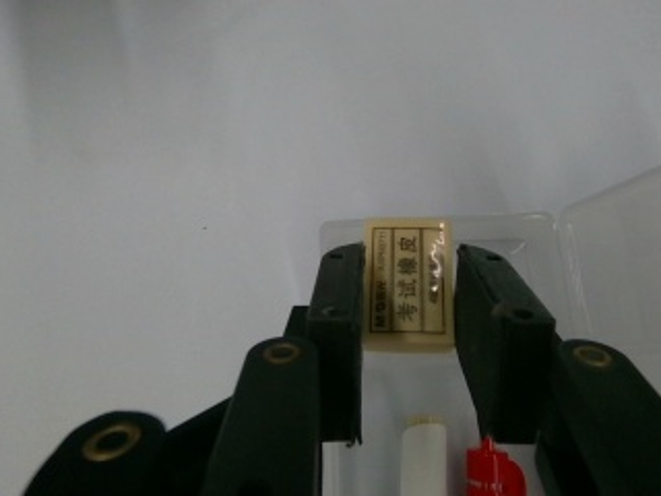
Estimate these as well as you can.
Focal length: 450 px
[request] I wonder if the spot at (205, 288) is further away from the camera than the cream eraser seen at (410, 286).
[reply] yes
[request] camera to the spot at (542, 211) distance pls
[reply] around 15 cm
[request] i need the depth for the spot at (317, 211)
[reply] around 16 cm
